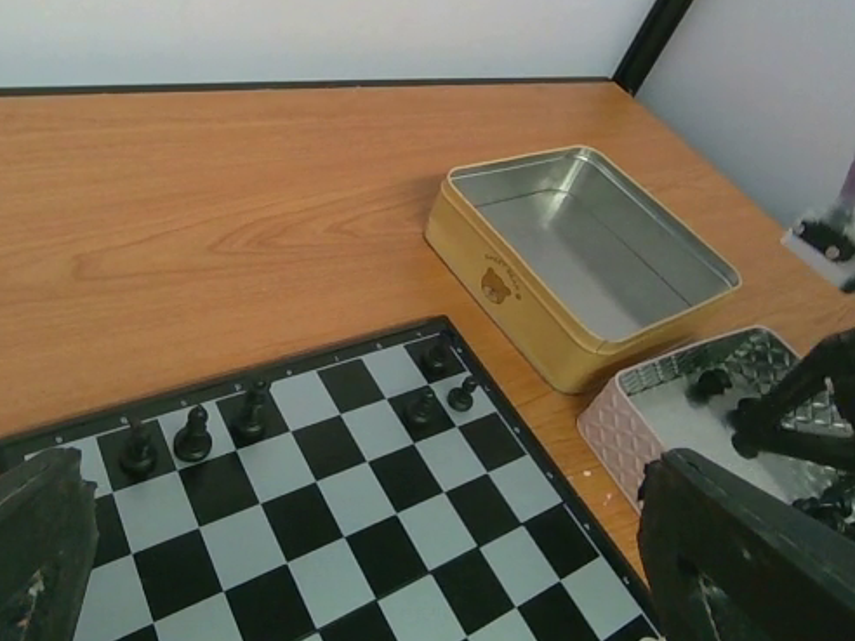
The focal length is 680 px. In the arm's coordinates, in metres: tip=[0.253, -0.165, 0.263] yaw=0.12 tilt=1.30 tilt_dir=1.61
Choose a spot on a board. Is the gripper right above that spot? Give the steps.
Board: at (351, 535)
Where the gripper would land: below the image
Offset right in the image ≈ 0.055 m
Offset up in the image ≈ 0.111 m
Image right, in the arm's axes = (cos(yaw), sin(yaw)) = (cos(0.12), sin(0.12)) = (0.993, 0.120)
Image up, in the arm's axes = (-sin(yaw), cos(yaw)) = (-0.120, 0.993)
Move = offset right × image right + offset up × image up = 0.055 × (0.993, 0.120) + 0.111 × (-0.120, 0.993) = (0.041, 0.117) m
New position = tip + move = (0.253, -0.165) + (0.041, 0.117) = (0.294, -0.048) m
Distance to move = √(0.041² + 0.117²) = 0.124 m
Lined up (within 0.02 m)? 0.124 ≥ 0.02, so no
